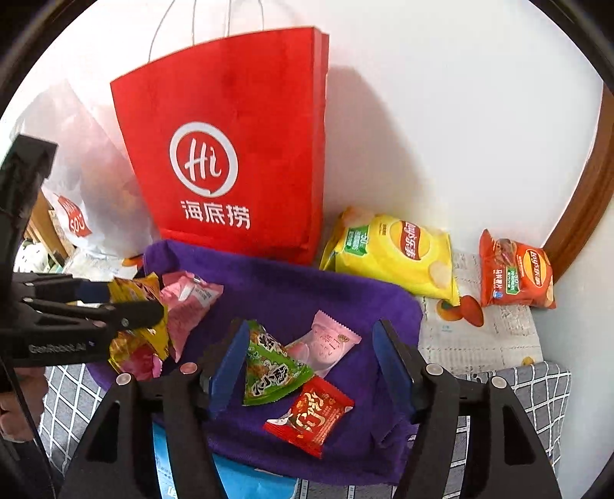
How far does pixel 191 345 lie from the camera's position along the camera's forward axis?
0.733 feet

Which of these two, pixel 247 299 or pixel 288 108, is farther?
pixel 247 299

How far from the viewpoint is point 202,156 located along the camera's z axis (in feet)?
0.64

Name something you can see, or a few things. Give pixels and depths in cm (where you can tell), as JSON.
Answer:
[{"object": "red packet", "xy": [311, 414], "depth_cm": 16.7}, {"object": "pale pink packet", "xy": [329, 341], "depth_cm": 22.2}, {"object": "yellow chip bag", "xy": [395, 253], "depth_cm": 27.7}, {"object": "green packet", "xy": [273, 369], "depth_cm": 18.1}, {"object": "checked cloth", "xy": [537, 391]}, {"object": "orange-red chip bag", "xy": [514, 272], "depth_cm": 26.2}]

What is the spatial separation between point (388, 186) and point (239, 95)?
0.751 ft

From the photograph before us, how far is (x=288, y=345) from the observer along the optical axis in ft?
0.72

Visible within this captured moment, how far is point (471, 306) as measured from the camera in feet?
0.91

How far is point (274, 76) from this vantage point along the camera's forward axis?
0.13 meters

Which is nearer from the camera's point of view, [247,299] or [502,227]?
[247,299]

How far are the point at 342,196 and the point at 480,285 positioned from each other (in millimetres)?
258

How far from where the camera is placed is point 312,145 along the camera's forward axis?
0.17 meters

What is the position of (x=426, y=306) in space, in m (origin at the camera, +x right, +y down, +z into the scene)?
(0.149, 0.057, 0.277)

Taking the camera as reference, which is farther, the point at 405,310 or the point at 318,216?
the point at 318,216

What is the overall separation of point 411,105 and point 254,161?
0.20 metres

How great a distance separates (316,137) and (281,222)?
91mm

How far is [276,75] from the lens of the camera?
5.02 inches

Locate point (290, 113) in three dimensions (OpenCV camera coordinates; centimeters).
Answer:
(-1.5, -10.9, 15.0)

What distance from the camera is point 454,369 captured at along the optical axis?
0.21 metres
